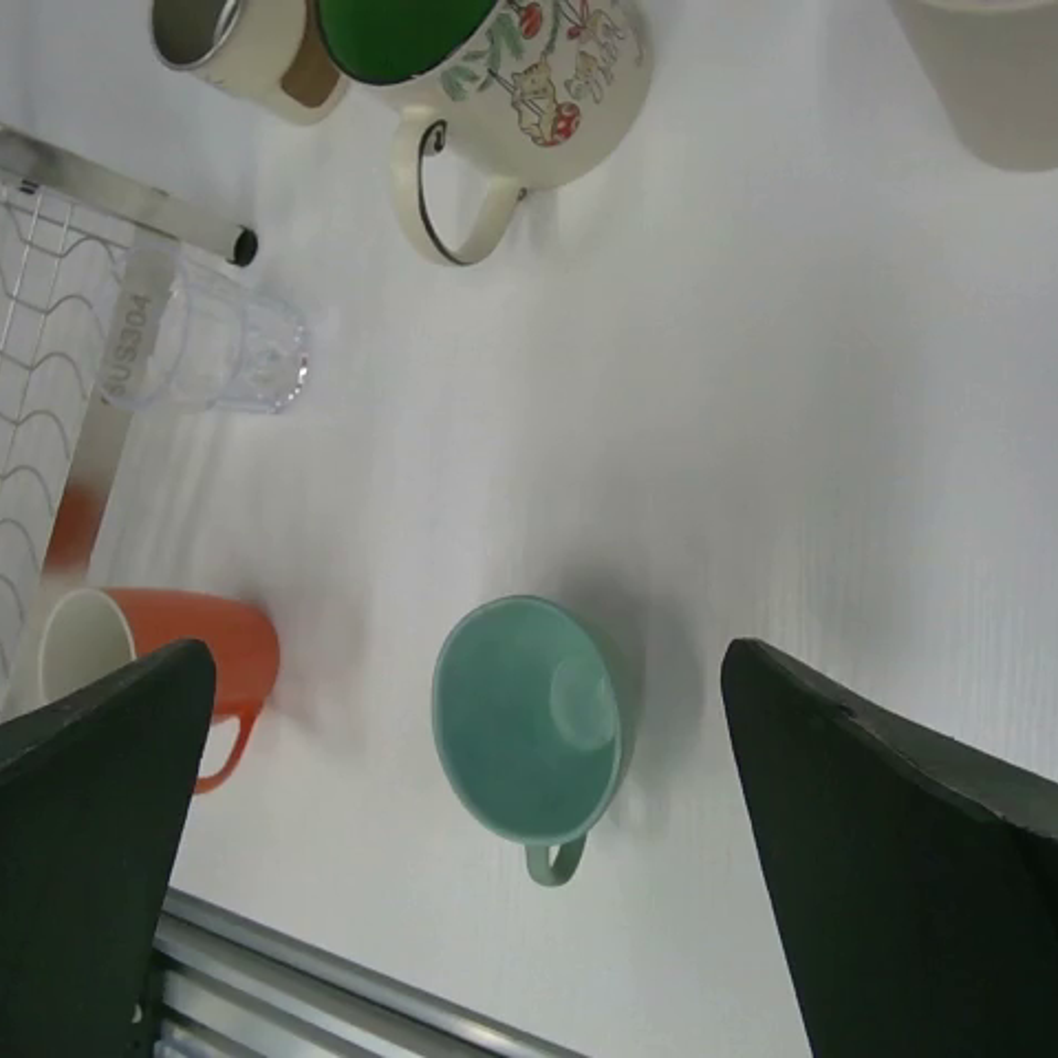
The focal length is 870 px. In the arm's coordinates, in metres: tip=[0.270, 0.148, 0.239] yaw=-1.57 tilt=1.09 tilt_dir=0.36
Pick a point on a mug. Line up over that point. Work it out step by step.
Mug: at (534, 87)
Spot straight below the gripper: (790, 640)
Error right in the image ≈ -0.070 m
Error up in the image ≈ 0.214 m
Image right, in the arm's axes = (cos(yaw), sin(yaw)) = (cos(-1.57), sin(-1.57)) = (0.001, -1.000)
Image up, in the arm's axes = (-sin(yaw), cos(yaw)) = (1.000, 0.001)
Move = error right * image right + error up * image up = -0.070 * (0.001, -1.000) + 0.214 * (1.000, 0.001) = (0.214, 0.070) m
Target = tip + move = (0.270, 0.148) + (0.214, 0.070) = (0.484, 0.218) m
Length of the move = sqrt(0.214^2 + 0.070^2) = 0.225 m
Lined up before the move (within 0.02 m)? 0.225 >= 0.02, so no
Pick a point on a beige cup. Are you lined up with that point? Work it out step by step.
Beige cup: at (258, 49)
Spot straight below the gripper: (790, 640)
Error right in the image ≈ -0.231 m
Error up in the image ≈ 0.294 m
Image right, in the arm's axes = (cos(yaw), sin(yaw)) = (cos(-1.57), sin(-1.57)) = (0.001, -1.000)
Image up, in the arm's axes = (-sin(yaw), cos(yaw)) = (1.000, 0.001)
Move = error right * image right + error up * image up = -0.231 * (0.001, -1.000) + 0.294 * (1.000, 0.001) = (0.294, 0.231) m
Target = tip + move = (0.270, 0.148) + (0.294, 0.231) = (0.564, 0.379) m
Length of the move = sqrt(0.294^2 + 0.231^2) = 0.374 m
Lined up (within 0.02 m)? 0.374 >= 0.02, so no
